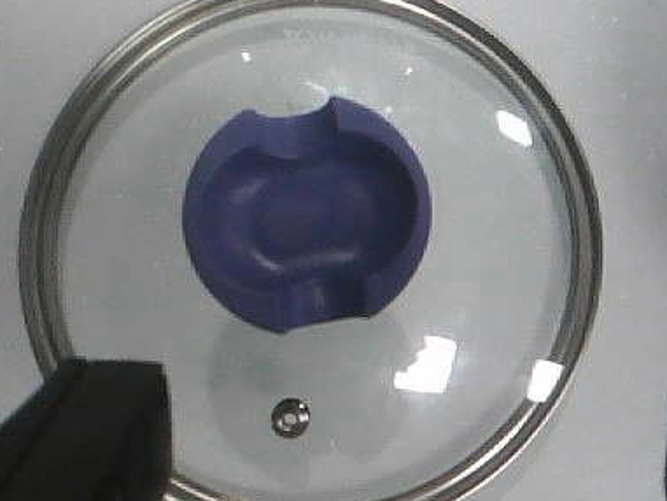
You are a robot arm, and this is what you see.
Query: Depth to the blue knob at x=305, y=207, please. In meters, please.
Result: Approximately 0.222 meters
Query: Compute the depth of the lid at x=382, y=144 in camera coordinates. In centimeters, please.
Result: Approximately 21.9 centimeters
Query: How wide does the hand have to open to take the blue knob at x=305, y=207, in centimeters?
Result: Approximately 6.2 centimeters
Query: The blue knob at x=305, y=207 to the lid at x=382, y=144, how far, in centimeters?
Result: Approximately 2.6 centimeters
